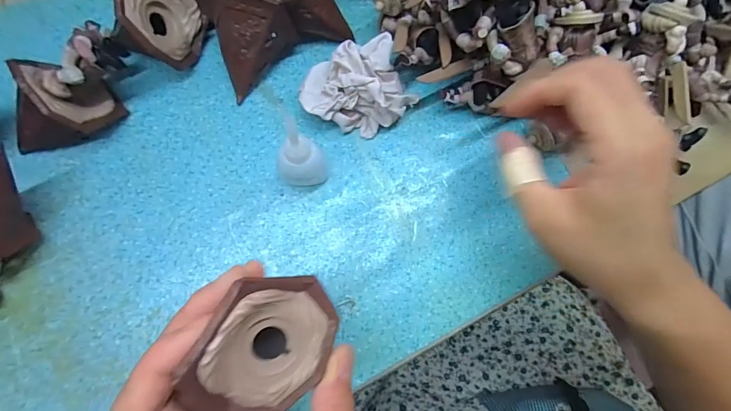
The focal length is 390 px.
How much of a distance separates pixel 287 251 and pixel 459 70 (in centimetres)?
18.1

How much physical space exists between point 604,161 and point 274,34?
0.23 metres

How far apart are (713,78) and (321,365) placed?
0.35m

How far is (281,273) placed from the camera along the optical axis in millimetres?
276

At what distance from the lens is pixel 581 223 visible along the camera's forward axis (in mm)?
188

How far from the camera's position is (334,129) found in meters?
0.30

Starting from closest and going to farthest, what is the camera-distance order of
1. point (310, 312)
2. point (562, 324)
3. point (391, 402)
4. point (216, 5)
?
point (310, 312) < point (216, 5) < point (391, 402) < point (562, 324)

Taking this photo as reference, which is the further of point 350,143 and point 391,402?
point 391,402

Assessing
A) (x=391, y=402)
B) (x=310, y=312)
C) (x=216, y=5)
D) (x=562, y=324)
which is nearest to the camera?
(x=310, y=312)

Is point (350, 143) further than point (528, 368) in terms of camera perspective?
No

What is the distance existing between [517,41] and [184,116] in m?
0.24

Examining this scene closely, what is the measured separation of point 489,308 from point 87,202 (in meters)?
0.30

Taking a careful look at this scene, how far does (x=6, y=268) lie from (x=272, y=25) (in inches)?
9.78

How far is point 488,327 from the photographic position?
1.481 ft

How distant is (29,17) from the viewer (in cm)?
30.9

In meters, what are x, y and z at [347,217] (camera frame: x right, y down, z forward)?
(-0.014, 0.009, 0.286)

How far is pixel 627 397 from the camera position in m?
0.39

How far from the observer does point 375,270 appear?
27.9 cm

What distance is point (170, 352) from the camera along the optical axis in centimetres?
14.4

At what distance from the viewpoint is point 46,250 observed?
0.895 ft

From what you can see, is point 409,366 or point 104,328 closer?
point 104,328

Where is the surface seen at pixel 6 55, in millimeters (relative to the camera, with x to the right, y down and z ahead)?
(-282, -118, 303)

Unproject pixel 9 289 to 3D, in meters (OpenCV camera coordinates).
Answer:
(-0.247, 0.058, 0.267)
